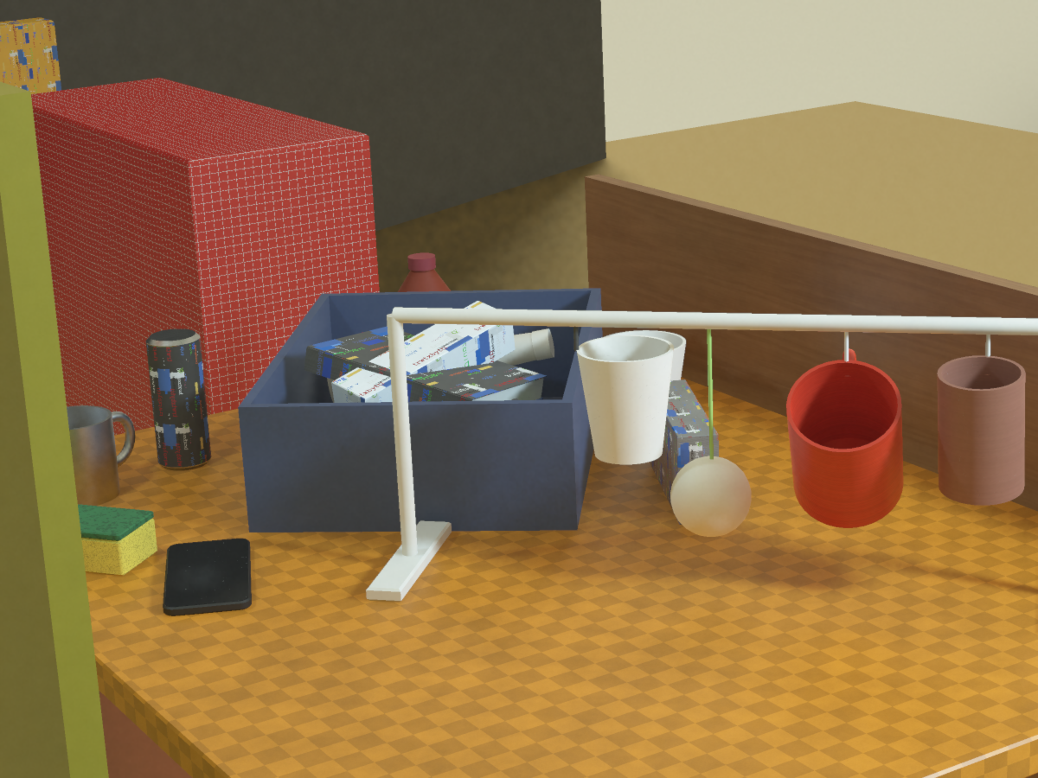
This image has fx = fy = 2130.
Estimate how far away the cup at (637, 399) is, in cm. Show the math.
True size ≈ 6.6 cm
Edge pixels: (586, 399), (667, 399)
Apparent size = 667 − 586 = 81 px
Distance from the camera = focal length × true size / apparent size = 2130 × 6.6 / 81 = 173.6 cm
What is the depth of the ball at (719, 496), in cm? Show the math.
True size ≈ 6.6 cm
Edge pixels: (670, 496), (751, 496)
Apparent size = 751 − 670 = 81 px
Distance from the camera = focal length × true size / apparent size = 2130 × 6.6 / 81 = 173.6 cm
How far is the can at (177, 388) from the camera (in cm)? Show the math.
True size ≈ 14.0 cm
Edge pixels: (172, 330), (186, 470)
Apparent size = √((186 − 172)² + (470 − 330)²) = 141 px
Distance from the camera = focal length × true size / apparent size = 2130 × 14.0 / 141 = 211.5 cm
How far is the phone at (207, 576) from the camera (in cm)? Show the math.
True size ≈ 7.2 cm
Edge pixels: (164, 580), (250, 573)
Apparent size = √((250 − 164)² + (580 − 573)²) = 86 px
Distance from the camera = focal length × true size / apparent size = 2130 × 7.2 / 86 = 178.3 cm
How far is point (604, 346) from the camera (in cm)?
177.8
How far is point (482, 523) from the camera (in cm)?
191.5
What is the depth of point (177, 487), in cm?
207.0
